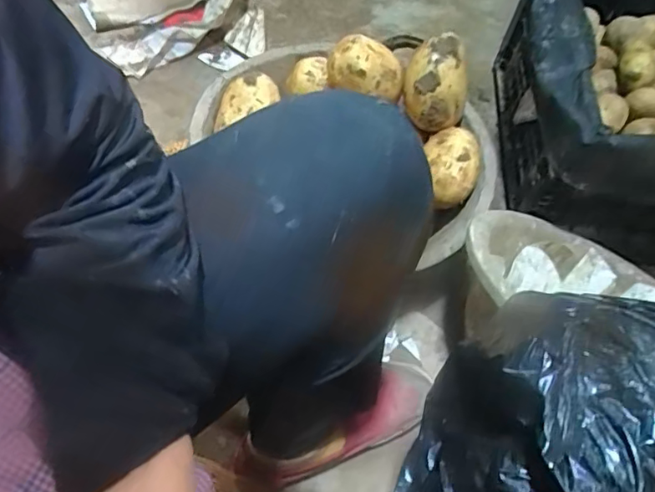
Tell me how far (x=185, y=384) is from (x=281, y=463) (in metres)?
0.33

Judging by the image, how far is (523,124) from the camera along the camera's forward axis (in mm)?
813

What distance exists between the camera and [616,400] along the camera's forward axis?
279 millimetres

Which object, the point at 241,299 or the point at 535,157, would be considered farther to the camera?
the point at 535,157

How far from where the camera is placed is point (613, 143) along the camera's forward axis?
57.3 cm

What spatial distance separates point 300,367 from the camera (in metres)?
0.36

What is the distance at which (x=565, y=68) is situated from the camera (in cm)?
64.3

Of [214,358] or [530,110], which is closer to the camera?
[214,358]

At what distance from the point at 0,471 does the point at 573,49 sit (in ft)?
2.27

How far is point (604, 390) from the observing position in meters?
0.28

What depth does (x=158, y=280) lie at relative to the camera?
0.799ft

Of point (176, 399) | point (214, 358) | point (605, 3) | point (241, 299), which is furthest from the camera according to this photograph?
point (605, 3)

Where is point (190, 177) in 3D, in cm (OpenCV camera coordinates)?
(-7.4, -3.6, 29.2)

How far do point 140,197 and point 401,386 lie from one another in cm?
44.2

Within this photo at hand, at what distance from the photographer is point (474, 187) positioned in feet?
2.17

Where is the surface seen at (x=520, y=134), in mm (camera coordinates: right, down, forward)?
(291, -168, 823)

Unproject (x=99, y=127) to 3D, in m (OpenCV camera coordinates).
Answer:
(-0.100, -0.052, 0.240)

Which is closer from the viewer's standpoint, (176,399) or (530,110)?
(176,399)

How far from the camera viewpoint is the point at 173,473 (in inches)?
8.53

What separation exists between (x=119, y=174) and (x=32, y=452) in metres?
0.16

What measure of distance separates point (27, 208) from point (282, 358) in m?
0.17

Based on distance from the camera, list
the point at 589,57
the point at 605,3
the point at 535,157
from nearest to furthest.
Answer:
the point at 589,57 → the point at 535,157 → the point at 605,3

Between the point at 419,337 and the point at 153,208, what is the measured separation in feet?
1.66
